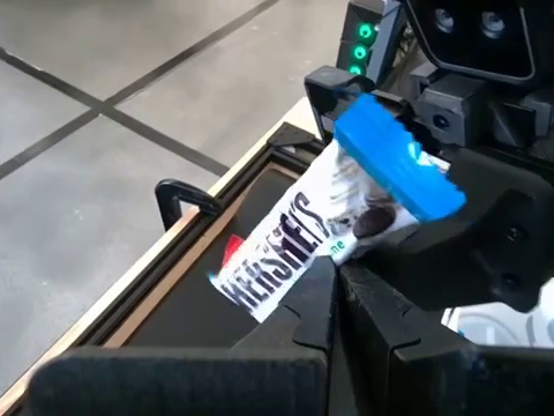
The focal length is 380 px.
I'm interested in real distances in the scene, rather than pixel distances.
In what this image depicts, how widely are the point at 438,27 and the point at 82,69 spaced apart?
2529 mm

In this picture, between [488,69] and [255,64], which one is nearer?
[488,69]

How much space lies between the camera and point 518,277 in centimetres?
11.2

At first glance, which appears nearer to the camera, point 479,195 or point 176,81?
point 479,195

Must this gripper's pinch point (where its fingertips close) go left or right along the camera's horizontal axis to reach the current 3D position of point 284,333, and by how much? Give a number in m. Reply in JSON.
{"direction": "left", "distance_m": 0.017}

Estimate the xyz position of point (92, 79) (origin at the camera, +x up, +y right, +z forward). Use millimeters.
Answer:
(729, -1037, 2187)

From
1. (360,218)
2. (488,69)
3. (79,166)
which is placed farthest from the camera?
(79,166)

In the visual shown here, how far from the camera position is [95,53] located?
2.35 meters

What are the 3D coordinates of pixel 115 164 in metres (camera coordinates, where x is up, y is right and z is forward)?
(0.200, -0.740, 1.781)

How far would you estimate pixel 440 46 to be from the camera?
0.13m

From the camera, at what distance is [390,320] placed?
0.219 ft

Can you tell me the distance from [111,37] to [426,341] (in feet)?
9.41

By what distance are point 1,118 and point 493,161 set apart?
2.36 m

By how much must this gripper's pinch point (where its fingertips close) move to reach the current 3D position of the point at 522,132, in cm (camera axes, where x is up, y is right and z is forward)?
(4.6, 6.5, 1.2)

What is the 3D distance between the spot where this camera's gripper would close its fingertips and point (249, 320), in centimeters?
36.3

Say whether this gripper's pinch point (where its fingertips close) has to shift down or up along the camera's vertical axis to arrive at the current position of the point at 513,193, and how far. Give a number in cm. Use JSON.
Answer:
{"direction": "up", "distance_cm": 2.4}

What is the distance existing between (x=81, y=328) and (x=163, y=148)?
1.54 m

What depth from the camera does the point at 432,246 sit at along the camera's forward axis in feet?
0.36

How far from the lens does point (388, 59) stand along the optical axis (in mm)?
1721

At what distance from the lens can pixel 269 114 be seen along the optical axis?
207.8 centimetres

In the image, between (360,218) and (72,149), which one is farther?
(72,149)

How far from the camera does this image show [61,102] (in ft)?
6.69

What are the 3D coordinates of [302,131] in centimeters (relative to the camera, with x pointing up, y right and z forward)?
(13.1, 4.6, 64.1)

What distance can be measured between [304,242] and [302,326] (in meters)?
0.04

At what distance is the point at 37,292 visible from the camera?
4.518 feet

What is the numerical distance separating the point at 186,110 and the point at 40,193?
805 mm

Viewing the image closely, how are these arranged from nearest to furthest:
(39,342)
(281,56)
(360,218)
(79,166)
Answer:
(360,218)
(39,342)
(79,166)
(281,56)
